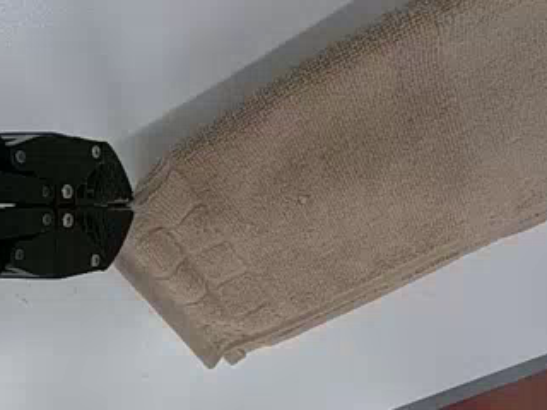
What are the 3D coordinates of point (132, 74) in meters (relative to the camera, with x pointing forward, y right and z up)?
(0.186, -0.073, 0.067)

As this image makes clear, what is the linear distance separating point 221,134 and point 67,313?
17.7 cm

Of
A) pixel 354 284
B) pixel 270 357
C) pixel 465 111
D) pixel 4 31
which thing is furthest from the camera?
pixel 270 357

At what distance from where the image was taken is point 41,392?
0.959ft

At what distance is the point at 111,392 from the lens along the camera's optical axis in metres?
0.300

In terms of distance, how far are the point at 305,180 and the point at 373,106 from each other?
0.173 ft

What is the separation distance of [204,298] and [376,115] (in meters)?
0.155

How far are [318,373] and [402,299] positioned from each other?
96 mm

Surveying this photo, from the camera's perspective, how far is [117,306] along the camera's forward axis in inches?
10.13

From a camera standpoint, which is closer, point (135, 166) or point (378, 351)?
point (135, 166)

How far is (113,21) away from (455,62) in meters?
0.170

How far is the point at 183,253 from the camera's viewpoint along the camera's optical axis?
225 mm

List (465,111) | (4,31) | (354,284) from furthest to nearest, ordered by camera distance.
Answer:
(354,284), (465,111), (4,31)

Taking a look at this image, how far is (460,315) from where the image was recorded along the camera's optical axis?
29.3cm

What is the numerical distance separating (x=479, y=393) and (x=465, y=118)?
2.016m

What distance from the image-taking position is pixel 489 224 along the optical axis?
23.8 cm

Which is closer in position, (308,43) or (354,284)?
(308,43)

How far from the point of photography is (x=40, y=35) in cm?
17.3

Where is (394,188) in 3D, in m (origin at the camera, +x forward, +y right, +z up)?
(0.219, 0.070, 0.009)

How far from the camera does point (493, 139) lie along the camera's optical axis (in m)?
0.211

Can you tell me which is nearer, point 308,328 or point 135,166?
point 135,166

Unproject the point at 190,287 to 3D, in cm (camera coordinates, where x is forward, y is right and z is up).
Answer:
(23.8, -5.4, -5.4)

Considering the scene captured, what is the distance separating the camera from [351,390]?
1.070 feet
